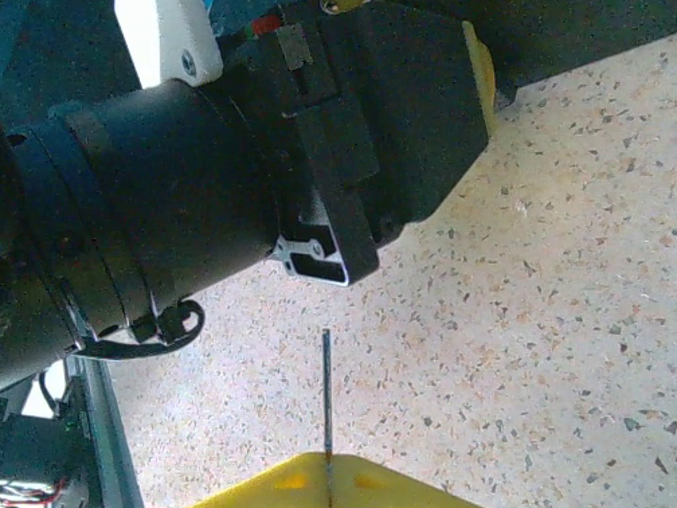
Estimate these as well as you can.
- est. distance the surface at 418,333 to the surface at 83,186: 138 mm
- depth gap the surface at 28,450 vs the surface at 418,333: 239 mm
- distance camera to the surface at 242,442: 281 mm
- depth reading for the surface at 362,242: 128 mm
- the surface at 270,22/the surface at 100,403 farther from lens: The surface at 100,403
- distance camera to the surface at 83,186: 115 mm
